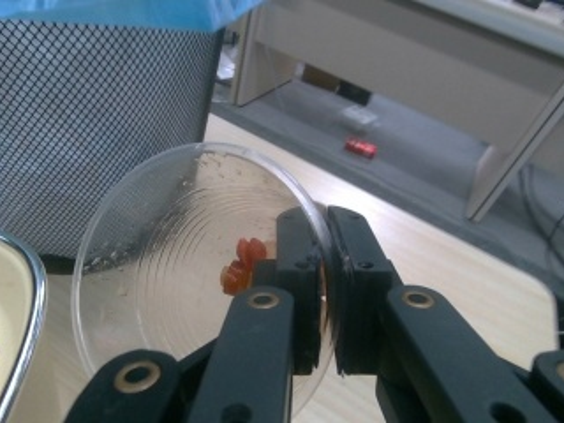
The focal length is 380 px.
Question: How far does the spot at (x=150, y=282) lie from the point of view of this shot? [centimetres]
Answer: Roughly 15.8 centimetres from the viewpoint.

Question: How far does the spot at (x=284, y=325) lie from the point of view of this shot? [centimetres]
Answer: Roughly 6.5 centimetres from the viewpoint.

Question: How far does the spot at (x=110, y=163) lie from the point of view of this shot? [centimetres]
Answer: Roughly 23.7 centimetres from the viewpoint.

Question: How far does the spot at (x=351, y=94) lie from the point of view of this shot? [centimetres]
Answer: Roughly 214.9 centimetres from the viewpoint.

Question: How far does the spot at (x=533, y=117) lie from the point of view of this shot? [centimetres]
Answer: Roughly 128.9 centimetres from the viewpoint.

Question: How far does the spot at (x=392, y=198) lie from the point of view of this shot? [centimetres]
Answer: Roughly 157.3 centimetres from the viewpoint.

